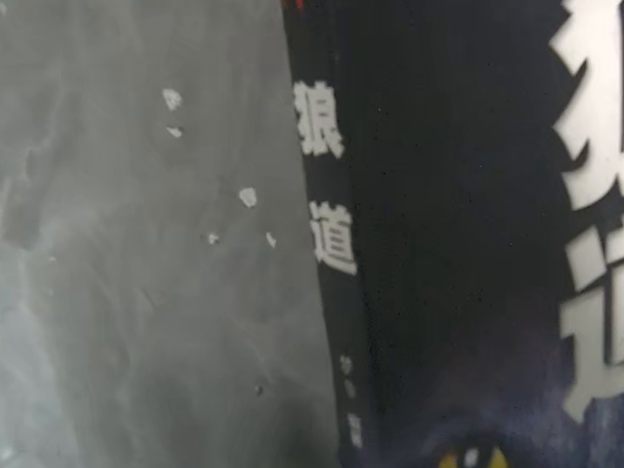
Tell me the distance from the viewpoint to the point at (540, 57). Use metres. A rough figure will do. About 0.10 metres
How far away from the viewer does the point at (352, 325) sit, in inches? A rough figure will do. About 4 inches
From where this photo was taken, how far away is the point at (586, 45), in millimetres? About 103 millimetres
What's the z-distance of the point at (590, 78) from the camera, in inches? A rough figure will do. About 4 inches
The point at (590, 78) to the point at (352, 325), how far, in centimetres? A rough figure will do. About 6 centimetres
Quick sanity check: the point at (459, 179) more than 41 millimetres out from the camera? Yes
